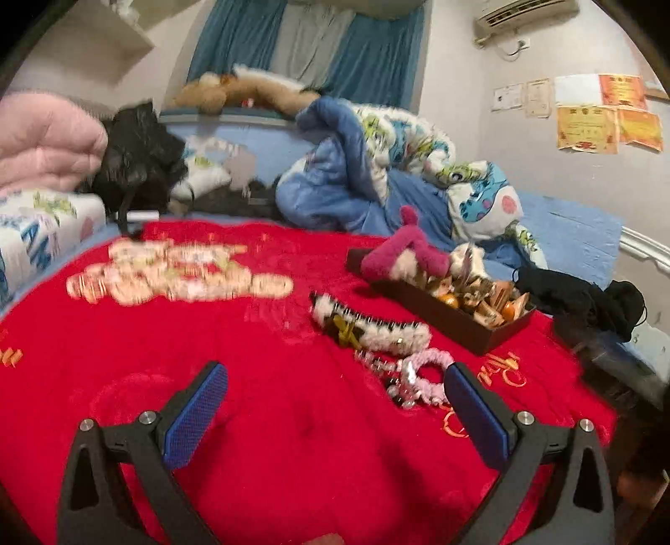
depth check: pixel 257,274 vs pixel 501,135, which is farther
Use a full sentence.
Comparing pixel 501,135 and pixel 257,274, the more distant object is pixel 501,135.
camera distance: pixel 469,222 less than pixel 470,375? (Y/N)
N.
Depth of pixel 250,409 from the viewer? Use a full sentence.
Seen from the camera, pixel 250,409 lies at a depth of 155 mm.
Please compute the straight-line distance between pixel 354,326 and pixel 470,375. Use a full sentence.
Pixel 470,375 lies at a distance from pixel 354,326 of about 171 mm.
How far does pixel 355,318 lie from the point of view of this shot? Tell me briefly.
The photo places pixel 355,318 at a depth of 264 mm.
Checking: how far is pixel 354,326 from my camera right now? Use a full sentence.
From the viewpoint of this photo, pixel 354,326 is 256 mm away.
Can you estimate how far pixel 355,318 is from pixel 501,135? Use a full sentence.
The direct distance between pixel 501,135 and pixel 355,318 works out to 1598 mm.
